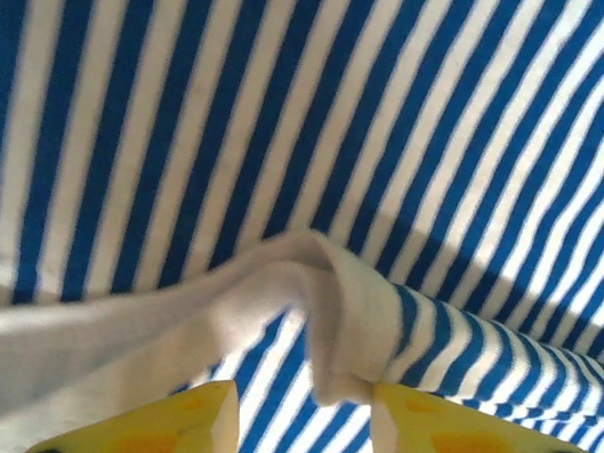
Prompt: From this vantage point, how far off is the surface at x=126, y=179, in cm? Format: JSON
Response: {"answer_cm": 9.4}

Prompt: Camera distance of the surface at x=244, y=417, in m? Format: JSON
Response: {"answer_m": 0.116}

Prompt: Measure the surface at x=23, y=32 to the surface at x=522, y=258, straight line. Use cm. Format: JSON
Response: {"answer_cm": 12.4}

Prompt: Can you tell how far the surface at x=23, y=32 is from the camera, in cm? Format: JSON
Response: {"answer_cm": 8.2}

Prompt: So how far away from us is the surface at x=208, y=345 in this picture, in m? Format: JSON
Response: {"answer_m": 0.106}

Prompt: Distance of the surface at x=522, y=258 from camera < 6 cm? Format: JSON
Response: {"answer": false}

